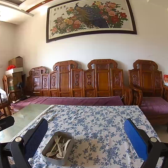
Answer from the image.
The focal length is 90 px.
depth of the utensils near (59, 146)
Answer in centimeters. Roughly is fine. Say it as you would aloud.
Forty-three centimetres.
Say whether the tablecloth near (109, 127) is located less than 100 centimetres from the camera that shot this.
Yes.
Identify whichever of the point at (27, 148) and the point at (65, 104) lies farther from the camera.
The point at (65, 104).
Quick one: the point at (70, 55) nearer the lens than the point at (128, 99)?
No.
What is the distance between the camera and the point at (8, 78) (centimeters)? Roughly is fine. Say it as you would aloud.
One hundred sixty-nine centimetres.
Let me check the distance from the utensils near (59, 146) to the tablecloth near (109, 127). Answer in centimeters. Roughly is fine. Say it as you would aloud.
Thirty-six centimetres.
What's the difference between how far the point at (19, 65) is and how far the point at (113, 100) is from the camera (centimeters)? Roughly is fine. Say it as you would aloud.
Sixty centimetres.
